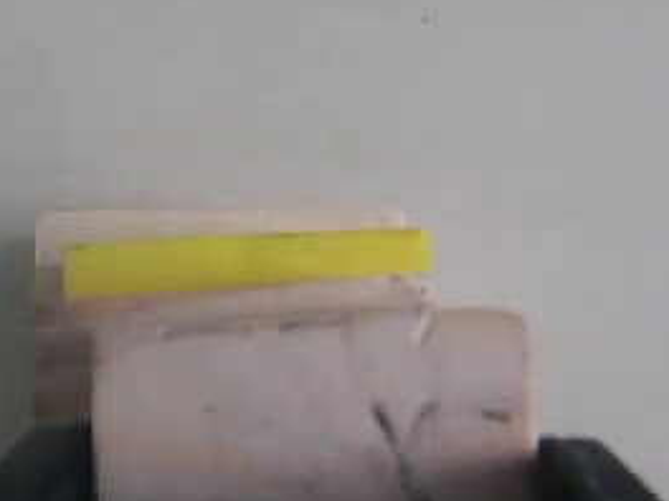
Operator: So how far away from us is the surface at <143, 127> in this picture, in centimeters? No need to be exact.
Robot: I'd say 33cm.
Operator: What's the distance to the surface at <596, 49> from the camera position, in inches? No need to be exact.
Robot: 14in, roughly.
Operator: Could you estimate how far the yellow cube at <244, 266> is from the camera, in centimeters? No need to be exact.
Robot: 20cm, roughly.
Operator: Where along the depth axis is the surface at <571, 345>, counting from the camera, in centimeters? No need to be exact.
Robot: Somewhere near 35cm.
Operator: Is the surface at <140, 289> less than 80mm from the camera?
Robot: No.
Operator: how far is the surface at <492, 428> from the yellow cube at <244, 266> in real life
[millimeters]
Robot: 93mm
